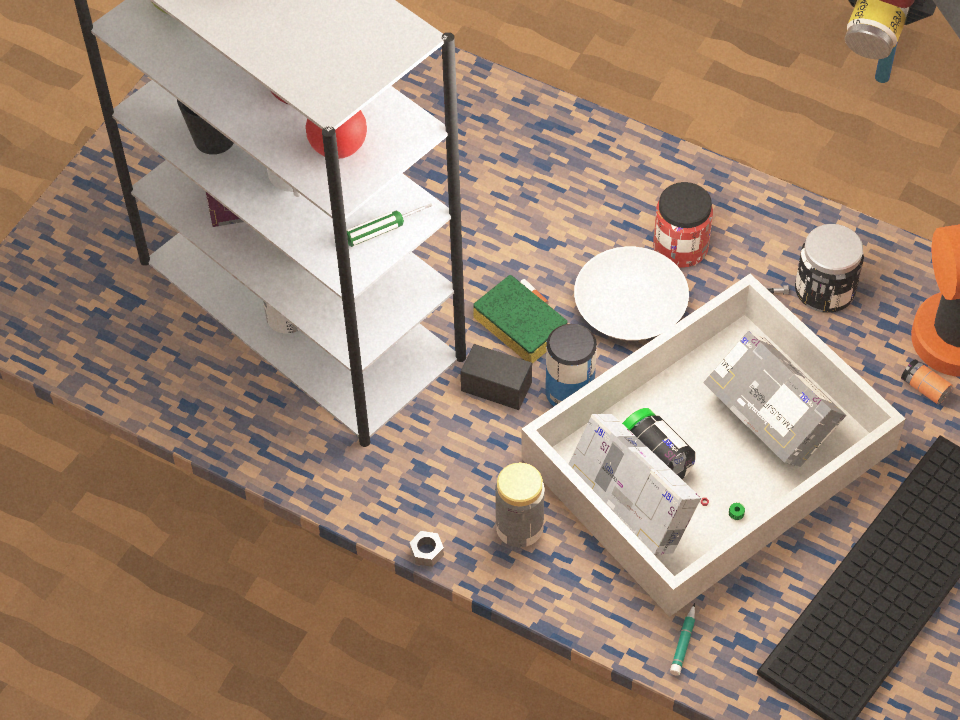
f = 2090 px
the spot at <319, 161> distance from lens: 244 centimetres
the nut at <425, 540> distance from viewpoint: 270 centimetres
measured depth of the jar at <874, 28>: 294 centimetres
